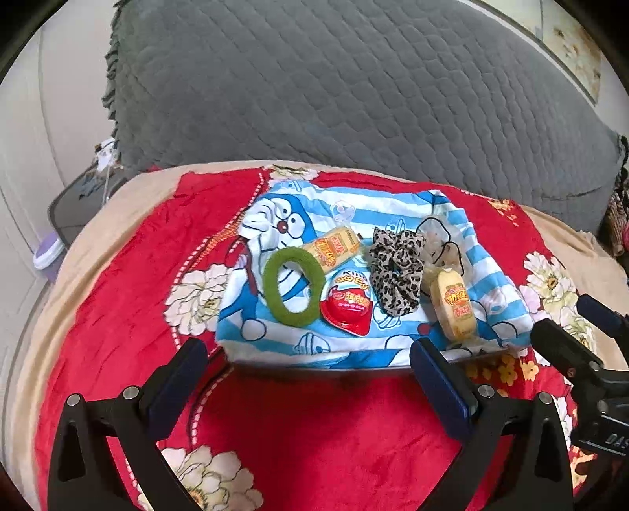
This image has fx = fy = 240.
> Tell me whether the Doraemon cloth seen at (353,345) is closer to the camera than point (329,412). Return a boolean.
False
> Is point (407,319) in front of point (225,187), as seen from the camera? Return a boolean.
True
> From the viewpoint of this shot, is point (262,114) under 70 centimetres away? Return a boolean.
True
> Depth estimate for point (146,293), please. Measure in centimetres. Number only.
24.6
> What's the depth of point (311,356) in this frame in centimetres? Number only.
19.7
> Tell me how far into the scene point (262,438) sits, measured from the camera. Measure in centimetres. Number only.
17.4
